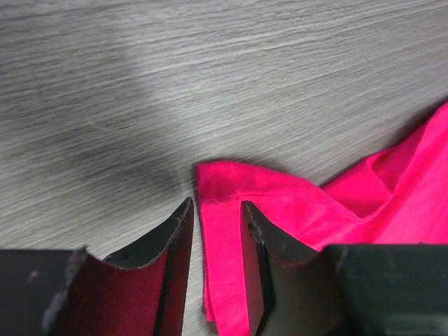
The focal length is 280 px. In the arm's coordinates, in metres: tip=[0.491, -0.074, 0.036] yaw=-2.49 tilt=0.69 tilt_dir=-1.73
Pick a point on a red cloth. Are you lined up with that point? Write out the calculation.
Red cloth: at (371, 197)
Where the gripper would land if it went straight down: (206, 192)
Error right in the image ~ 0.147 m
Error up in the image ~ -0.038 m
Image right, in the arm's axes = (cos(yaw), sin(yaw)) = (cos(-2.49), sin(-2.49)) = (-0.795, -0.606)
Image up, in the arm's axes = (-sin(yaw), cos(yaw)) = (0.606, -0.795)
Move = error right * image right + error up * image up = 0.147 * (-0.795, -0.606) + (-0.038) * (0.606, -0.795) = (-0.140, -0.059) m
Goal = tip + move = (0.491, -0.074) + (-0.140, -0.059) = (0.351, -0.133) m
Distance to move = sqrt((-0.140)**2 + (-0.059)**2) = 0.152 m
Lined up (within 0.02 m)? 0.152 >= 0.02, so no
